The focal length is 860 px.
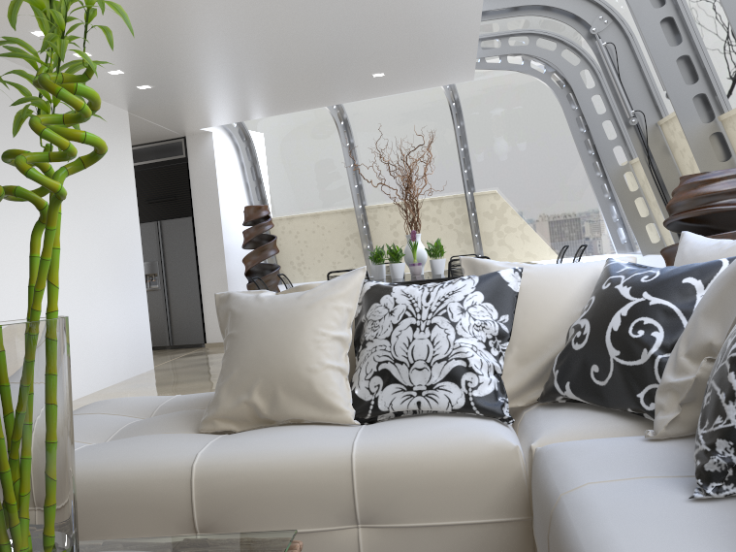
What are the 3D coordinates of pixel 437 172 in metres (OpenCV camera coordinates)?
(0.94, -1.40, 11.65)

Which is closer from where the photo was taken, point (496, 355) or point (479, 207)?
point (496, 355)

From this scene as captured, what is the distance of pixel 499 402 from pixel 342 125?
9.41 metres

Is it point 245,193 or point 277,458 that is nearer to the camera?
point 277,458

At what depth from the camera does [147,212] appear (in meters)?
11.9

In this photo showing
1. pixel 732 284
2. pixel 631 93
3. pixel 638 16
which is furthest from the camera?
pixel 631 93

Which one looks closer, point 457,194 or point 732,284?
point 732,284

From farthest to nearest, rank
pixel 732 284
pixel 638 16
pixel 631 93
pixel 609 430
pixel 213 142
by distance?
pixel 213 142 → pixel 631 93 → pixel 638 16 → pixel 609 430 → pixel 732 284

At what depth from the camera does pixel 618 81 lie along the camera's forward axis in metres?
7.62

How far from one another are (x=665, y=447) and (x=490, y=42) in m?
8.23

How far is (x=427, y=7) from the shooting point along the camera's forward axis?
22.1ft

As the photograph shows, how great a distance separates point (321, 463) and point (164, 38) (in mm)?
5230

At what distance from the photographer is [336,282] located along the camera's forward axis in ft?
9.50

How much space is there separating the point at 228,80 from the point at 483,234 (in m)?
4.55

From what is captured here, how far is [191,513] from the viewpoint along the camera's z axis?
2.39m

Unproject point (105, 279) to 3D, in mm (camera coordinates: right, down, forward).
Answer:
(-2614, 39, 8432)

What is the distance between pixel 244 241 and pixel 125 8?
17.5 feet

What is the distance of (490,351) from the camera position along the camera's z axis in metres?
2.70

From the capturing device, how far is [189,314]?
11734 millimetres

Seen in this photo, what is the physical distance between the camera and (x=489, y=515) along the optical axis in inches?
90.8

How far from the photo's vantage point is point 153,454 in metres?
2.51

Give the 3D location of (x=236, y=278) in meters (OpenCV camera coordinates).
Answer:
(-1.82, 0.04, 11.75)

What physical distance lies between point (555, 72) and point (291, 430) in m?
8.86
